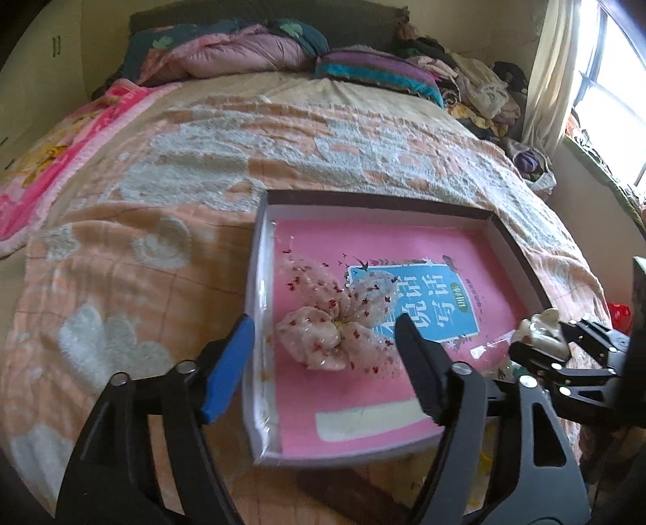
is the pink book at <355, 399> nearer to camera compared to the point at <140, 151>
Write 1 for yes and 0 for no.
1
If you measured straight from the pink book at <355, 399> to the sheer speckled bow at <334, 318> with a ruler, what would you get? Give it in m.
I'd say 0.060m.
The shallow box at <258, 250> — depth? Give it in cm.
It's about 18.5cm away.
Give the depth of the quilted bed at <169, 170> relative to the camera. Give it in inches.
Close to 11.6in.
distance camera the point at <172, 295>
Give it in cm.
It's roughly 18.0cm from the lens.
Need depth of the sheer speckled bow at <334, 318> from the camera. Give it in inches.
Maybe 6.4in.
